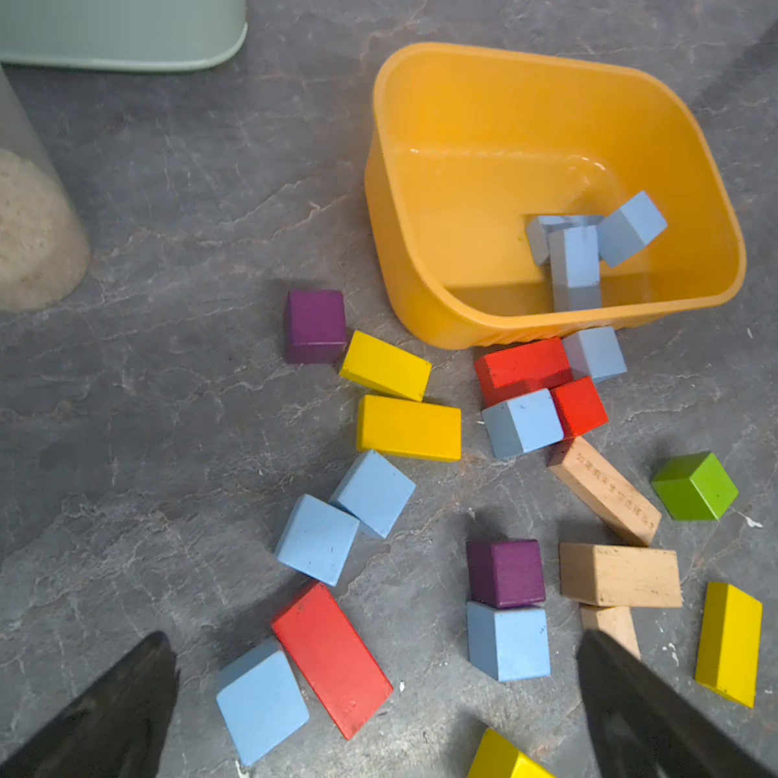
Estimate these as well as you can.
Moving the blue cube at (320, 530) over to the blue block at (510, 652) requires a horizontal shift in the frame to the right.
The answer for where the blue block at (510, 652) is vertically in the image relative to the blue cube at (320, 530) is down.
